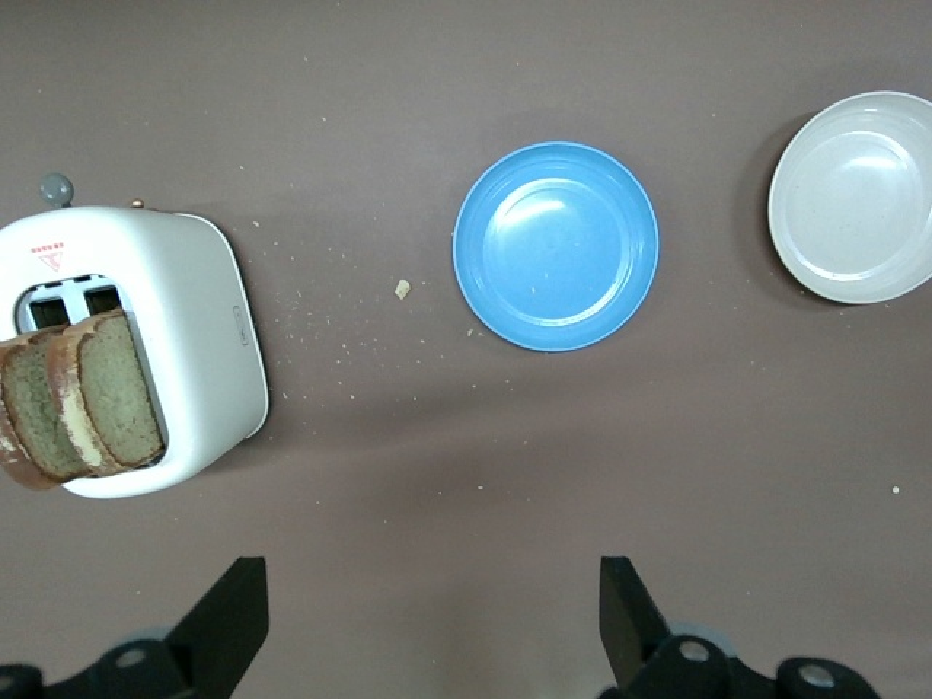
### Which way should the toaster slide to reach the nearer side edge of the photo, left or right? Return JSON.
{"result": "left"}

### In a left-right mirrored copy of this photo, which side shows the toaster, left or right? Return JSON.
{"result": "right"}

